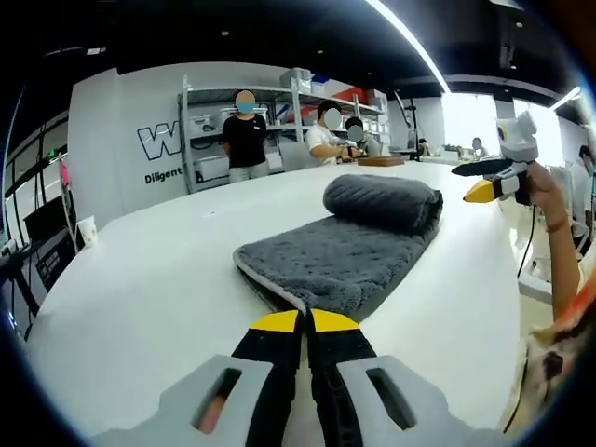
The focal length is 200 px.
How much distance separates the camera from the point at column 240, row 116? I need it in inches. about 66.2 inches
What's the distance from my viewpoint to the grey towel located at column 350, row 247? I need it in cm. about 21.7 centimetres
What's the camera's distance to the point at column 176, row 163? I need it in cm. about 213.7 centimetres
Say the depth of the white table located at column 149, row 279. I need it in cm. about 19.6 centimetres
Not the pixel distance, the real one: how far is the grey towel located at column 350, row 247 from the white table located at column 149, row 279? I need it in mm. about 262 millimetres
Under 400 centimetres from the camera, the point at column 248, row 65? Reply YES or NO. YES
